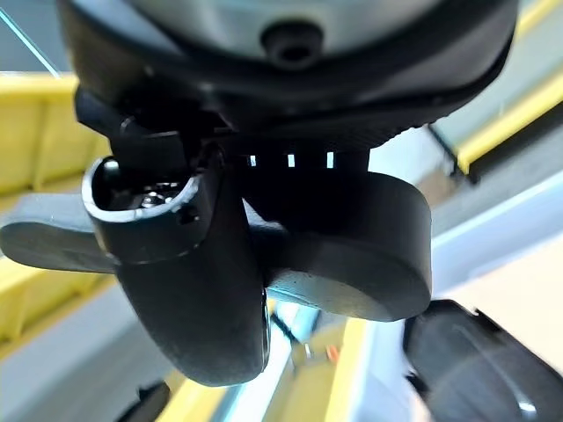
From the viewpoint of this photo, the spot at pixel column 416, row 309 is 8.7 centimeters away.
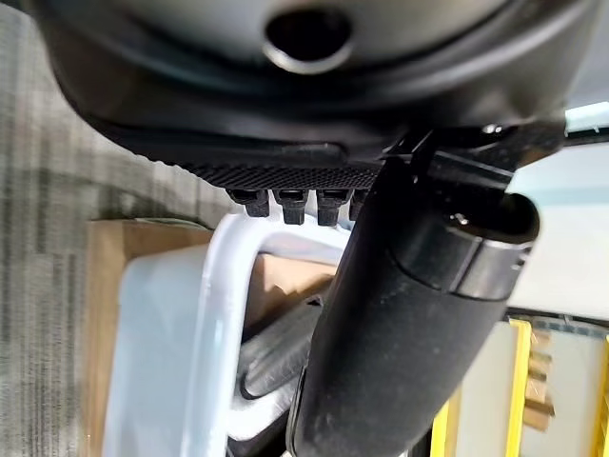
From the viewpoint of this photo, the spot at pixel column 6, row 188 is 44.3 centimeters away.
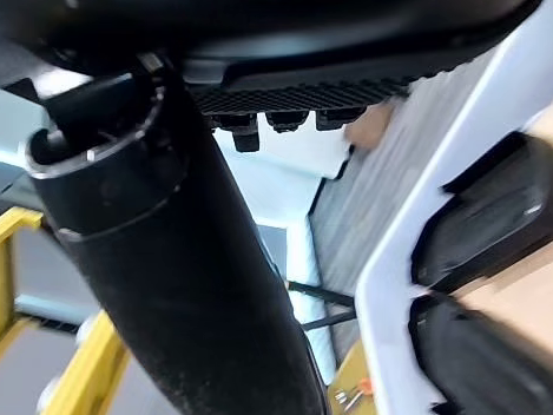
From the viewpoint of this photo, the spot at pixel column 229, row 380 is 6.7 centimeters away.
